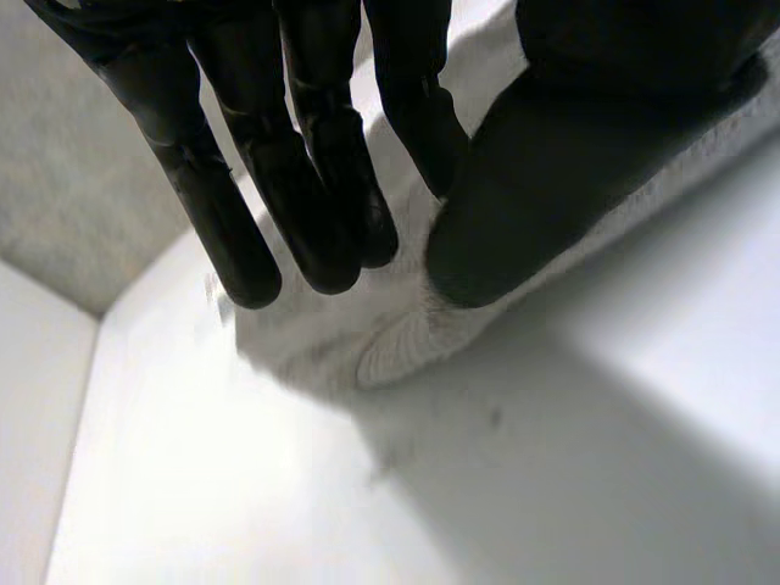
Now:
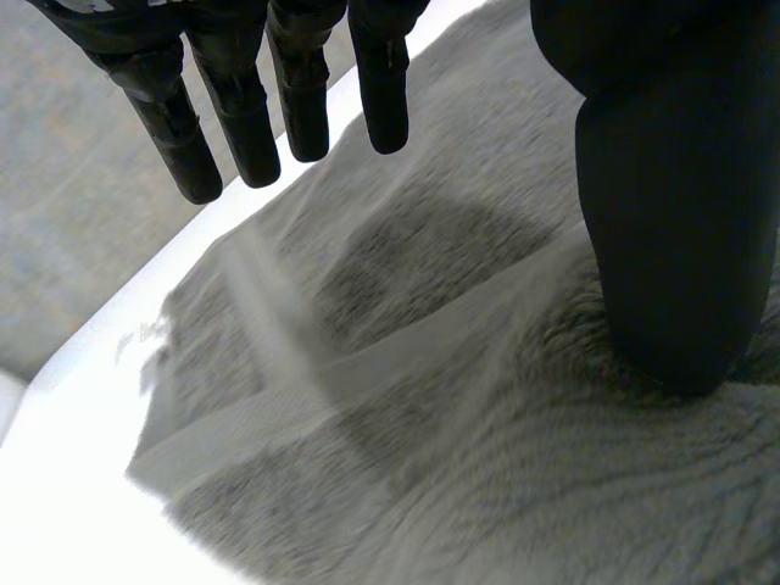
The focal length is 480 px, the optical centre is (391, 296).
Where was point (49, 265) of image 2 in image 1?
[117, 221]
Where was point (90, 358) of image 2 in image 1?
[159, 299]
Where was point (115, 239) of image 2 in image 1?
[170, 201]
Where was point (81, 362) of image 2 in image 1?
[150, 302]
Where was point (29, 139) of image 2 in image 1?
[103, 115]
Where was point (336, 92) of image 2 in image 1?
[360, 76]
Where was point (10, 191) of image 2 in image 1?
[87, 159]
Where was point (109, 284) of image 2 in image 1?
[164, 239]
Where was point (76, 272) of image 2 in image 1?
[138, 228]
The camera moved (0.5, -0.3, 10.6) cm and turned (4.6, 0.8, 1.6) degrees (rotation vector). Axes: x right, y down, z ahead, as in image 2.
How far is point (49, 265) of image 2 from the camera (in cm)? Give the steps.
Match in image 1: (117, 221)
Lens distortion: small
Without the rotation = (117, 221) rotated by (-4.6, -0.8, -1.6) degrees = (109, 267)
Shift in x = 109 - 49 = 60 px
Pixels from centre = 109 - 391 = -282 px
Depth = (focal length × move right - pixels from centre × move ahead) / shift = (480 × 0.5 - (-282) × 10.6) / 60 = (240 - (-2989.2)) / 60 = 3229.2 / 60 = 53.8 cm
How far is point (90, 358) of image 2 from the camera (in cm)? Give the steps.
Match in image 1: (159, 299)
Lens distortion: small
Without the rotation = (159, 299) rotated by (-4.6, -0.8, -1.6) degrees = (150, 344)
Shift in x = 150 - 90 = 60 px
Pixels from centre = 150 - 391 = -241 px
Depth = (focal length × move right - pixels from centre × move ahead) / shift = (480 × 0.5 - (-241) × 10.6) / 60 = (240 - (-2554.6)) / 60 = 2794.6 / 60 = 46.6 cm
